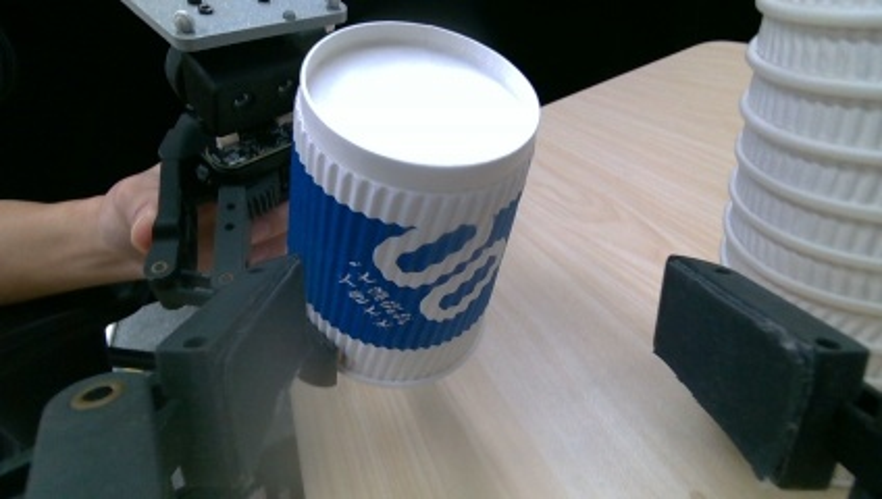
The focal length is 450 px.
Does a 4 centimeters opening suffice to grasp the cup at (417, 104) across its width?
No.

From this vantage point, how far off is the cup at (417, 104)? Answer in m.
Around 0.106 meters.

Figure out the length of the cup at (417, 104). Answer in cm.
I'd guess 10.4 centimeters.

